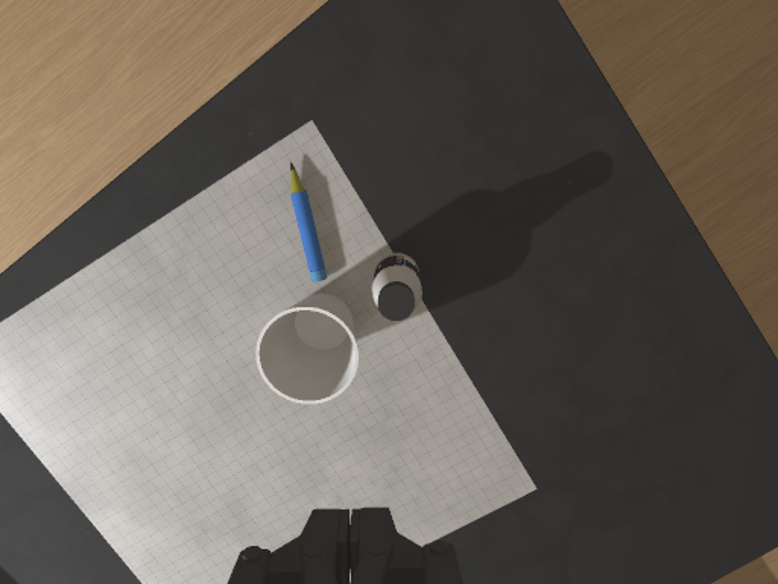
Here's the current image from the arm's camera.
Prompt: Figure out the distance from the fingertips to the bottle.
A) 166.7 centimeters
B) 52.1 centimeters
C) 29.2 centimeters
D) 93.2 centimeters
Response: C

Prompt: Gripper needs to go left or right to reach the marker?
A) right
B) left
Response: B

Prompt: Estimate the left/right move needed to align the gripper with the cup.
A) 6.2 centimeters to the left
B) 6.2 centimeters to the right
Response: A

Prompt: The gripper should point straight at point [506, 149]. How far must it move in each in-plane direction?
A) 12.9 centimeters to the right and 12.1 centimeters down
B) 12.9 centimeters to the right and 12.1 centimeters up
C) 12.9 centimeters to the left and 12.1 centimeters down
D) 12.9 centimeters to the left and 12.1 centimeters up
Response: B

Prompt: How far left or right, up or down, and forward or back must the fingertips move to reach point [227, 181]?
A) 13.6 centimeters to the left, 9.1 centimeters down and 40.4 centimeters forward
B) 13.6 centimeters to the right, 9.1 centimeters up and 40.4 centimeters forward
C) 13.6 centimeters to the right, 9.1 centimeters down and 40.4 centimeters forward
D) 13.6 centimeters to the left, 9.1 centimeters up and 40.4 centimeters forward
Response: D

